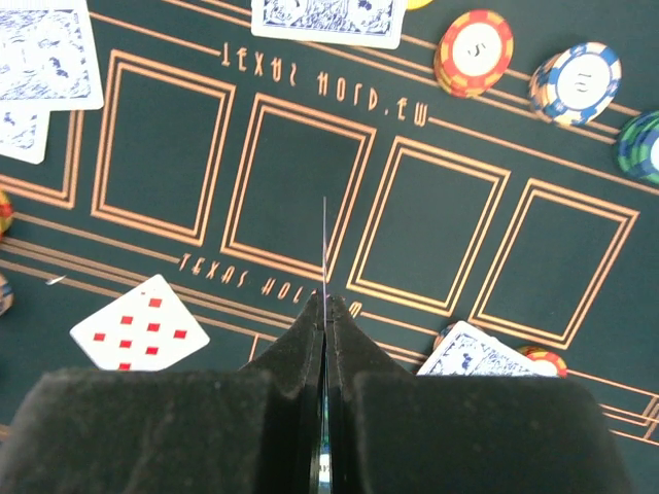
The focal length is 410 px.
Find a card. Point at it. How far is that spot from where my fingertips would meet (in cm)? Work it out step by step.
Where the fingertips would meet: pixel (325, 304), depth ≈ 14.9 cm
Card: pixel (365, 23), depth ≈ 23.4 cm
Ahead = object depth − fingertip depth = 23.4 − 14.9 = 8.5 cm
Right of the fingertips ≈ 2.2 cm
Down from the fingertips ≈ -15.3 cm
Straight-line distance = √(ahead² + right² + down²) = √(8.5² + 2.2² + (-15.3)²) = 17.6 cm
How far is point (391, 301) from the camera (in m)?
0.289
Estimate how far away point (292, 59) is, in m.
0.244
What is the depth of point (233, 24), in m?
0.239
